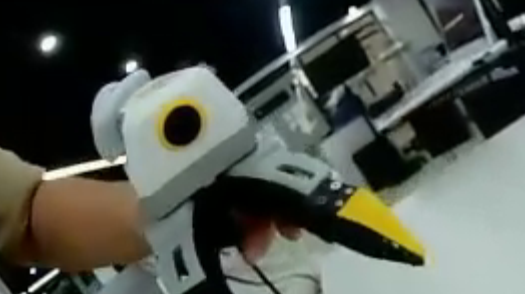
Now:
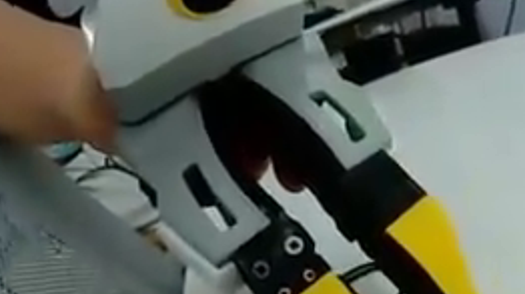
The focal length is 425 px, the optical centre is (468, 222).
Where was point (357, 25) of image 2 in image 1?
[425, 105]
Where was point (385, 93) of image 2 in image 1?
[470, 166]
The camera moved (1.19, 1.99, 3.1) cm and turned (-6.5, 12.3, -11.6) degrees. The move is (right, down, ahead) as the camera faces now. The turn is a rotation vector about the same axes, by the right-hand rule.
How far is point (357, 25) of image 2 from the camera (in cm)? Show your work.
Match in image 1: (425, 105)
Lens distortion: too large to triangulate
Depth ≈ 63.6 cm
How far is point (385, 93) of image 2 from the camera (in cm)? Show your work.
Match in image 1: (470, 166)
Lens distortion: too large to triangulate
Depth ≈ 48.6 cm
